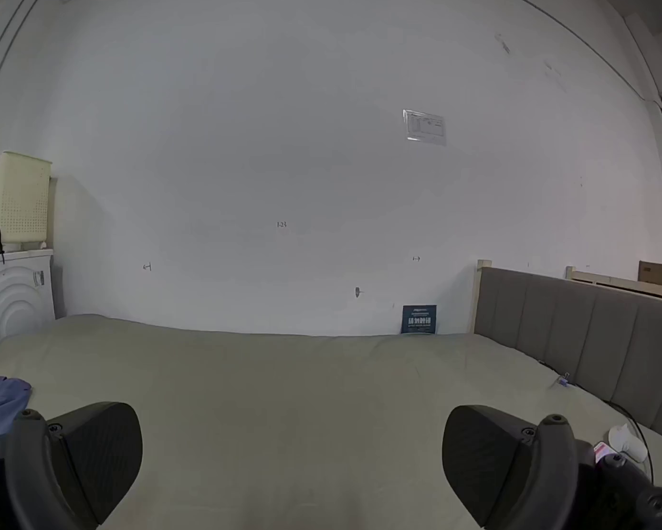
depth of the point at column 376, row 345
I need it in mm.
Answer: 996 millimeters
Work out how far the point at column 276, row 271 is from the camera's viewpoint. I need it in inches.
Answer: 44.2 inches
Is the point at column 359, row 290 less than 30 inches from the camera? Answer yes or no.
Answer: No
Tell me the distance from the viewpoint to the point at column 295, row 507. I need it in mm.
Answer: 286 millimeters
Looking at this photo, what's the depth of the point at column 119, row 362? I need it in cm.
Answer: 61.8 centimeters
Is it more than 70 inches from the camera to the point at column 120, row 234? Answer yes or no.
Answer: No
